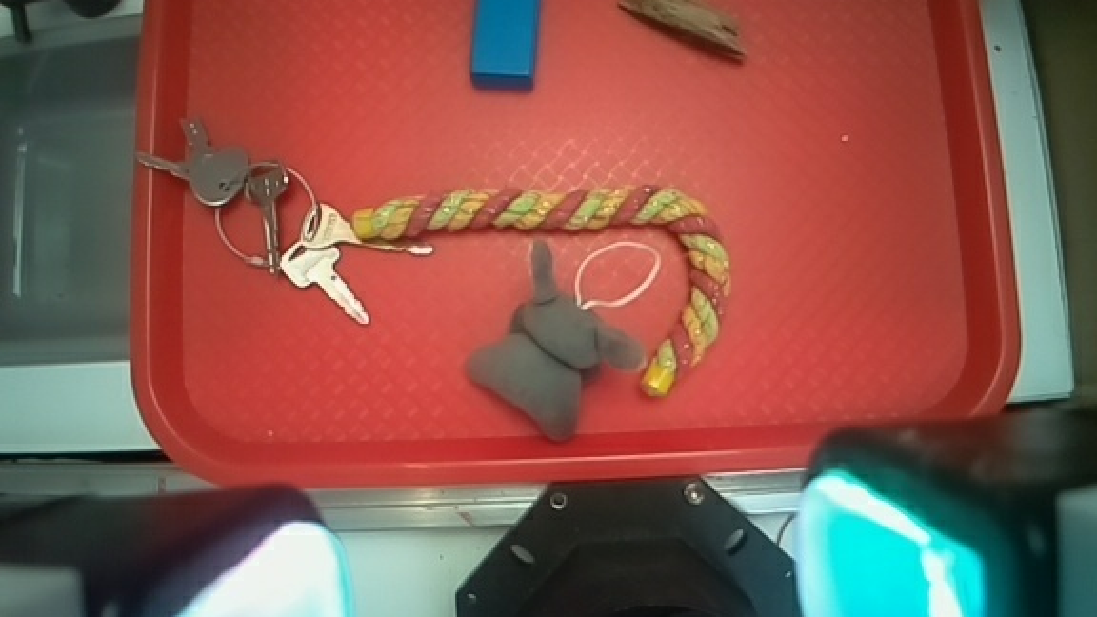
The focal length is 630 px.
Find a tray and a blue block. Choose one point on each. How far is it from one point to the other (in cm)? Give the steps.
Tray: pixel (210, 387), depth: about 28.2 cm
Blue block: pixel (505, 21), depth: about 28.9 cm
Offset across the image: about 21.7 cm
Depth offset = 28.9 - 28.2 = 0.7 cm
Distance = sqrt(offset across the image^2 + depth offset^2) = sqrt(21.7^2 + 0.7^2) = 21.7 cm
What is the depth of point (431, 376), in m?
0.28
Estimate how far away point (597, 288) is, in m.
0.29
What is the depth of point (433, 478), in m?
0.27
